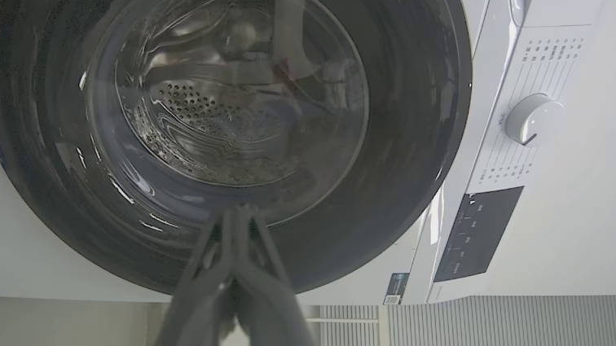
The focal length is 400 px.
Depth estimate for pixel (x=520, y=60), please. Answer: The depth is 0.454 m.
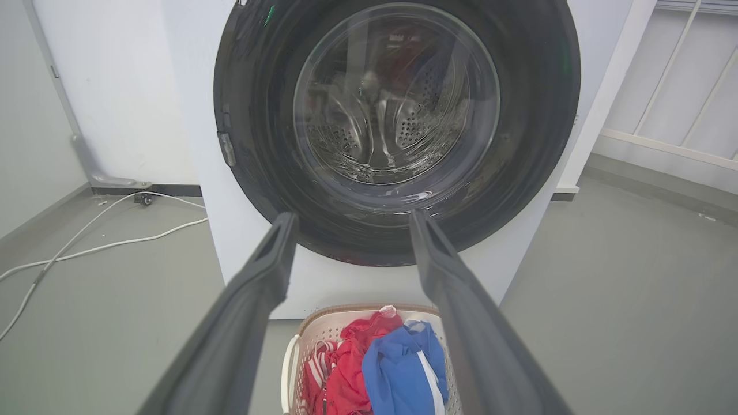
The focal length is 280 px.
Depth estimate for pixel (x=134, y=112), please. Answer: The depth is 0.925 m.
